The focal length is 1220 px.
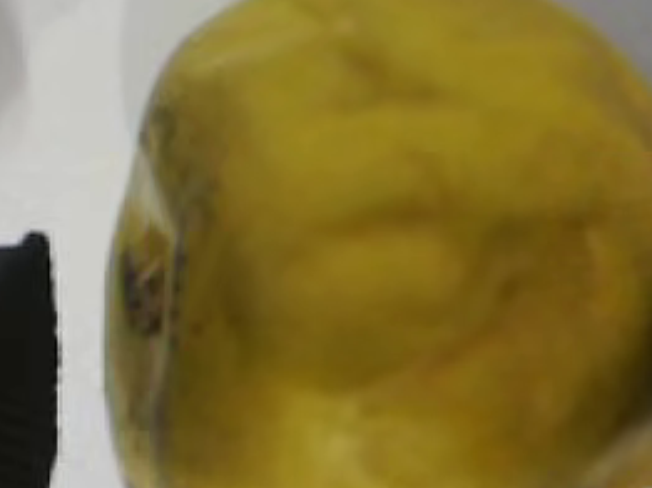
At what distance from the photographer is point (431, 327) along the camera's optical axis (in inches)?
4.56

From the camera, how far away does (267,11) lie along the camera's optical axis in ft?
0.46

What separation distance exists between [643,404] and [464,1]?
48mm

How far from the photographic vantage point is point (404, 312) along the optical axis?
11.6cm

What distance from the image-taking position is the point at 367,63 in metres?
0.13

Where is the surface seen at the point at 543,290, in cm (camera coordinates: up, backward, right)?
(-0.4, -11.9, 2.1)

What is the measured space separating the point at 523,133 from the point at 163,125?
0.04 meters

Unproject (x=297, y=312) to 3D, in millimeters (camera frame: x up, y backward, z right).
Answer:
(-6, -117, -3)

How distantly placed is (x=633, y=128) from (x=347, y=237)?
1.50 inches

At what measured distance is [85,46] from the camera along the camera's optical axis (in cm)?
17.1

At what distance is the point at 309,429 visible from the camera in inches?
4.57

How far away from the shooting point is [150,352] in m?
0.13

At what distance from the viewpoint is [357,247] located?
0.12 metres

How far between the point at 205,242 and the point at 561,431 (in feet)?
0.13

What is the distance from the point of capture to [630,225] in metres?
0.12

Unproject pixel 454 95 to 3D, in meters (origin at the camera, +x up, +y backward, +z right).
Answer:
(0.015, -0.124, 0.013)

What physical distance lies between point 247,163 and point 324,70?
0.01 metres
